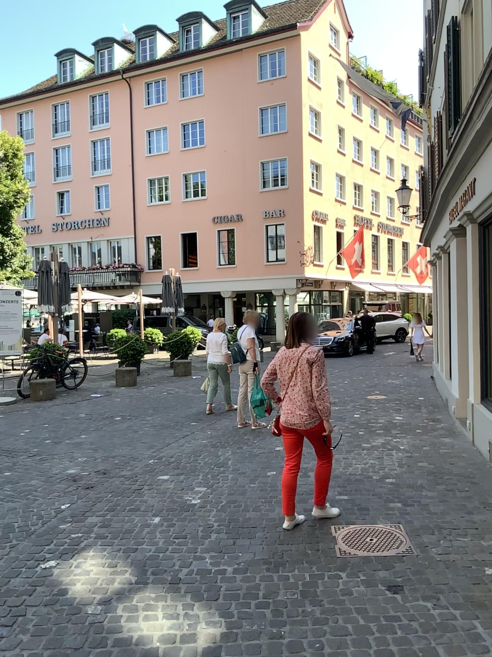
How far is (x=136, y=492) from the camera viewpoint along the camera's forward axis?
16.2 feet

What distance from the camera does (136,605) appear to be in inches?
119

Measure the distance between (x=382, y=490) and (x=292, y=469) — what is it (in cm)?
104

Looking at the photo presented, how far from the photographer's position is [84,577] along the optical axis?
3.37 metres

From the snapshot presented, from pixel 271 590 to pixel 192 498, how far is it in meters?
1.77

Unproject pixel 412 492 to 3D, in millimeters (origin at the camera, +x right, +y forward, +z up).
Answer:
(1396, 4617, -1399)

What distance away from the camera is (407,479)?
16.2 feet

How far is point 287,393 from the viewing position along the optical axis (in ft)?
13.4

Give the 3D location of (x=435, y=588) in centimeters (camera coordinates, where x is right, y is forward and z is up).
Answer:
(105, 306, -146)

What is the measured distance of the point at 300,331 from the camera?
163 inches

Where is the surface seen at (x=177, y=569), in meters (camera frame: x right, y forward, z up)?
(-0.44, 3.43, -1.52)

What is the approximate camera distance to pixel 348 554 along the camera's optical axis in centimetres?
352

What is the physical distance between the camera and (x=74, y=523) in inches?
167

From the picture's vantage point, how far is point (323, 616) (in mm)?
2811
